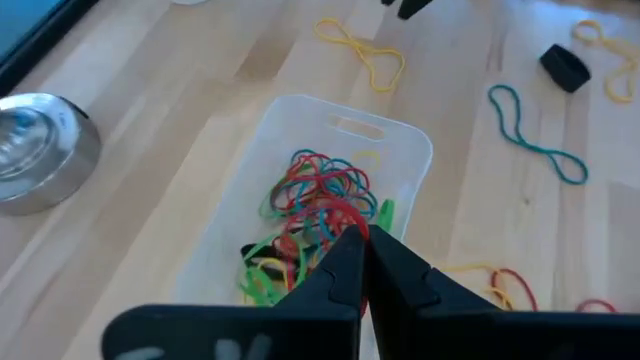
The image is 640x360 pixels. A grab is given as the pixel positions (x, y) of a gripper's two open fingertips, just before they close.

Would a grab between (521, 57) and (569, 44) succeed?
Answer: No

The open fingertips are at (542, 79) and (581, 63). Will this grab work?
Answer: Yes

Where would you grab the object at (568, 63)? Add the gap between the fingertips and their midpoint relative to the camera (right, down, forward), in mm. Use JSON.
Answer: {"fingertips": [[537, 50], [590, 91]], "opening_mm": 78, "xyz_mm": [289, -136, 385]}

